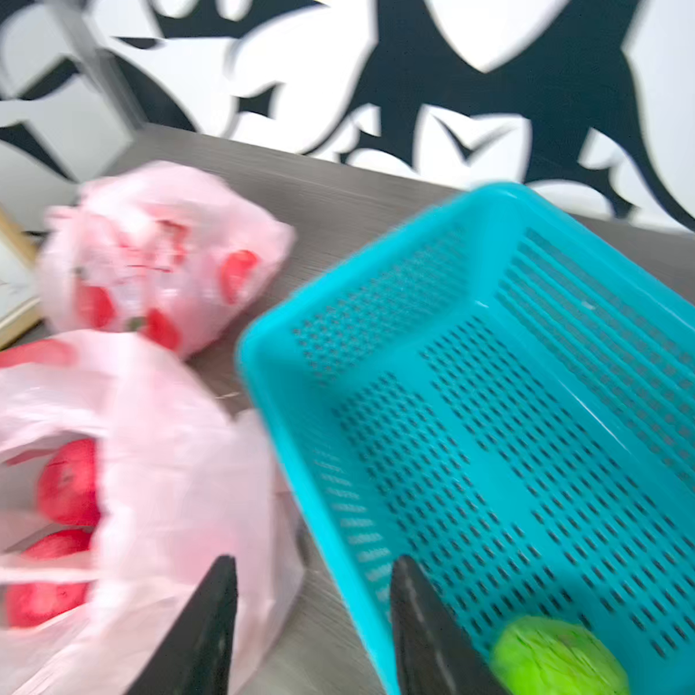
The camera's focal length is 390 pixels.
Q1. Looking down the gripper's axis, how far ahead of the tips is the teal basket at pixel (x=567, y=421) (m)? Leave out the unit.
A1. 0.198

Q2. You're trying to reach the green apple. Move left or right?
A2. right

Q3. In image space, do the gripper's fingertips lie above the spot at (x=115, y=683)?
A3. yes

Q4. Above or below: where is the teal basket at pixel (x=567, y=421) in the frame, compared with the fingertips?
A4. above

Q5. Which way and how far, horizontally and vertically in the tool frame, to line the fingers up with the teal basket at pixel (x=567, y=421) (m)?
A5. right: 0.197, then down: 0.102

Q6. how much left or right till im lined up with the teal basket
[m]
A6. right: 0.197

